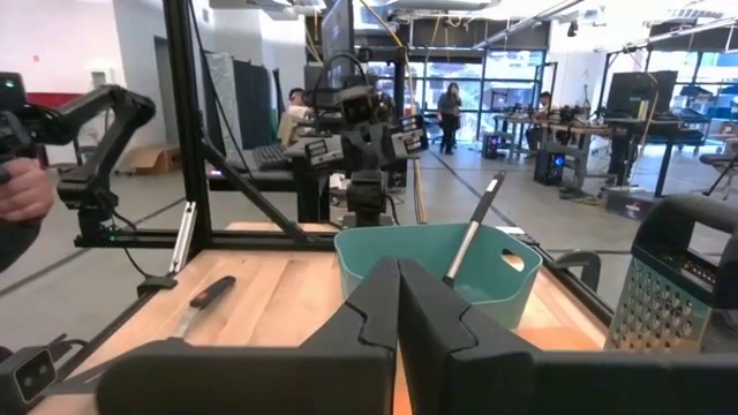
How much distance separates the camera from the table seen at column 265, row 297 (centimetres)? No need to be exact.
I'd estimate 62 centimetres.
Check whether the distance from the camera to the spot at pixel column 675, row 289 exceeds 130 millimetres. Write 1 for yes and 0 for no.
1
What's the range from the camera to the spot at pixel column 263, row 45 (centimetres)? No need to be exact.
Roughly 512 centimetres.
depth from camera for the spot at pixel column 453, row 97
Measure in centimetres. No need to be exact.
Its depth is about 519 centimetres.
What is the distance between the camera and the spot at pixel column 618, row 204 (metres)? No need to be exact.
Estimated at 3.67 metres.
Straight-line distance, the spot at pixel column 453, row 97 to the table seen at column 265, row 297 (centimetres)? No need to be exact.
~508 centimetres
